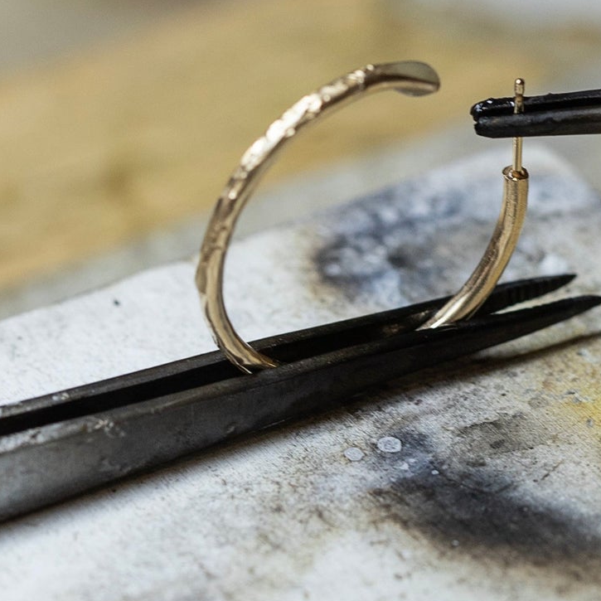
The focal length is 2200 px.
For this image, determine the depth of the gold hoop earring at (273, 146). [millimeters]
Estimated at 147 millimeters.
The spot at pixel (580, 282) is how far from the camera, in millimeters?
Somewhere near 170 millimeters.
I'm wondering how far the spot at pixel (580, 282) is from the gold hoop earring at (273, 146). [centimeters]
approx 3.4 centimeters
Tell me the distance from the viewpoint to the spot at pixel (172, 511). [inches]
Looks like 5.9 inches.
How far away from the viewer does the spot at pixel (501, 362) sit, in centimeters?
Somewhere near 16.3 centimeters.
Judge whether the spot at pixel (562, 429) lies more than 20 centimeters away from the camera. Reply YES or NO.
NO.
